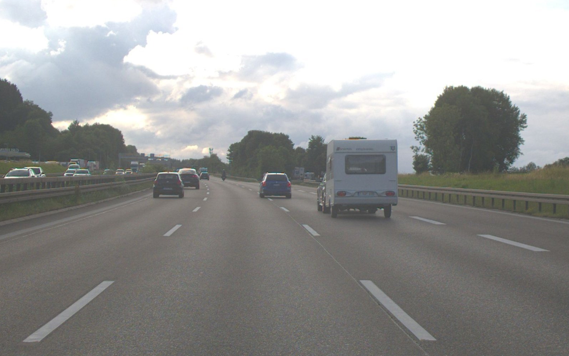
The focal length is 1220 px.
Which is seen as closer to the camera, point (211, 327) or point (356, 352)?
point (356, 352)

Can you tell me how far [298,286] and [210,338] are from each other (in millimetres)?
4739

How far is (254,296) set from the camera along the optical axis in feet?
47.8

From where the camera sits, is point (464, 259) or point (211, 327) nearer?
point (211, 327)

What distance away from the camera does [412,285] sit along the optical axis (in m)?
16.0

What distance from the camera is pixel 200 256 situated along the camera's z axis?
21146mm

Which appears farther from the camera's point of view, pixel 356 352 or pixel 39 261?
pixel 39 261

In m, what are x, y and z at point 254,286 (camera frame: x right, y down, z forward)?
(-0.38, 1.39, 15.71)

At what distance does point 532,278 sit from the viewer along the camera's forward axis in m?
17.1

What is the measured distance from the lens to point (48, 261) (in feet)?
65.5

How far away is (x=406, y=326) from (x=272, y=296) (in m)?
3.04

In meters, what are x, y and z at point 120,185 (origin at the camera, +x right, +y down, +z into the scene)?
(-8.95, 0.39, 66.56)

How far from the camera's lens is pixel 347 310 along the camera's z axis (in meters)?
13.2

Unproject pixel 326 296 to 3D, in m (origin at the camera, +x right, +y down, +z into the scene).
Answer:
(0.50, 1.41, 14.64)

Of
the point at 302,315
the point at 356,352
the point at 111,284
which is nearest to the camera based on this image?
the point at 356,352

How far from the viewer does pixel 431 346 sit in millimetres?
10466

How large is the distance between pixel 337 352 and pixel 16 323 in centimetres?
357

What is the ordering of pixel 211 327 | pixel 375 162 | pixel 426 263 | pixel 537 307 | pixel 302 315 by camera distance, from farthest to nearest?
pixel 375 162 > pixel 426 263 > pixel 537 307 > pixel 302 315 > pixel 211 327

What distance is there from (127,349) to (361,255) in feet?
37.3

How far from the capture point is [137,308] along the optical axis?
43.8ft

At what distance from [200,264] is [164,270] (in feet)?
3.53

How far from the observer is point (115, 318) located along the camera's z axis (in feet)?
41.0

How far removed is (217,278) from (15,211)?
1913 centimetres
